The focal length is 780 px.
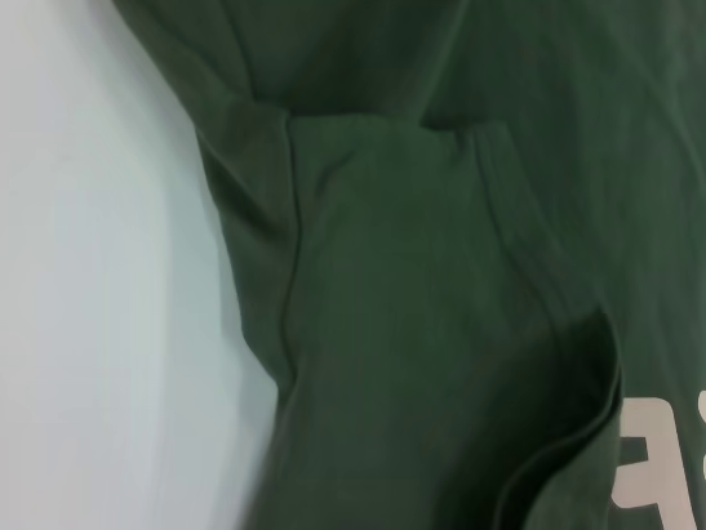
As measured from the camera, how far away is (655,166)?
287mm

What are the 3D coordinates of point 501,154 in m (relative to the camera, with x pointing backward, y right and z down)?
(-0.251, 0.047, -0.035)

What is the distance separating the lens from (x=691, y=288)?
0.28 metres

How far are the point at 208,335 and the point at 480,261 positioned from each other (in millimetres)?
84

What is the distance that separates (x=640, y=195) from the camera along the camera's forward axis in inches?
11.01

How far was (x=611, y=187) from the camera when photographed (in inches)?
10.77

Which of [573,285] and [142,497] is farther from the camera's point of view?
[573,285]

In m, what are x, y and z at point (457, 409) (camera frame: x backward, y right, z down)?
(-0.216, 0.028, 0.039)

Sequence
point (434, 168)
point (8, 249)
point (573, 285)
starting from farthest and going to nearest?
point (573, 285) > point (434, 168) > point (8, 249)

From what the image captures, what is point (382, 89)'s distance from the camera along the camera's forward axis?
222mm

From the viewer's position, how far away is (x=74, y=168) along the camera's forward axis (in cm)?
19.1

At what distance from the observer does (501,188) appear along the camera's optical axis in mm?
246

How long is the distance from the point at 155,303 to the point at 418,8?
122 mm

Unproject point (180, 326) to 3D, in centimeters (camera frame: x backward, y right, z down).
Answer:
(-19.3, -4.3, 1.5)

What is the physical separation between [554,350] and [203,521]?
0.12 metres

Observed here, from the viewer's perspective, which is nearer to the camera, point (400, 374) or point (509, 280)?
point (400, 374)

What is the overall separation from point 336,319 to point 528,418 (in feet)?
0.25

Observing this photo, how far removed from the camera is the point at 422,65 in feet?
0.75

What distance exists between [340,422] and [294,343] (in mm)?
21

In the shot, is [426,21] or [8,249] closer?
[8,249]

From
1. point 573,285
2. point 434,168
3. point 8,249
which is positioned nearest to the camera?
point 8,249

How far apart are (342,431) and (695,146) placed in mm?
195

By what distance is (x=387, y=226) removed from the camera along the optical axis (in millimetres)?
200
